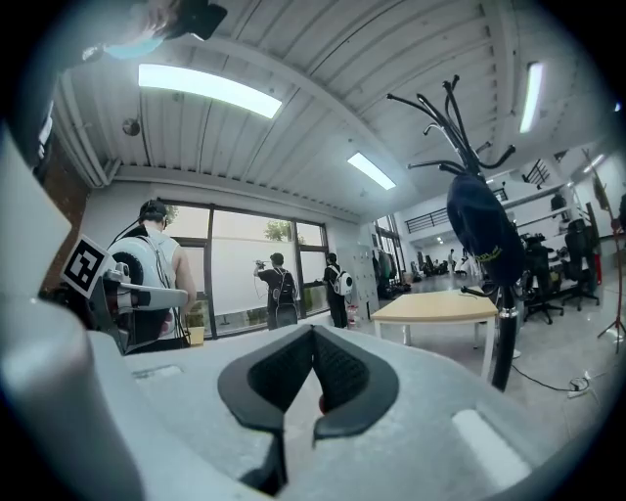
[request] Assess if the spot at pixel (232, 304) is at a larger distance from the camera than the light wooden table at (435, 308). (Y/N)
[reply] Y
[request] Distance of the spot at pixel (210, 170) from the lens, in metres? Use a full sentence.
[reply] The spot at pixel (210, 170) has a depth from the camera of 1.734 m.
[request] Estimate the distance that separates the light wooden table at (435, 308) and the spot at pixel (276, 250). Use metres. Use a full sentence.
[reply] The direct distance between the light wooden table at (435, 308) and the spot at pixel (276, 250) works out to 2.619 m.
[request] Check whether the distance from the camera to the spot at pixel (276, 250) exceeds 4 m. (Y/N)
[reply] N
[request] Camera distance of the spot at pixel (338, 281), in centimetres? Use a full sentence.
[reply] The spot at pixel (338, 281) appears at a camera distance of 276.3 cm.
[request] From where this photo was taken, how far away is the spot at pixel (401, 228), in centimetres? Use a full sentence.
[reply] Measured from the camera, the spot at pixel (401, 228) is 486.4 cm away.
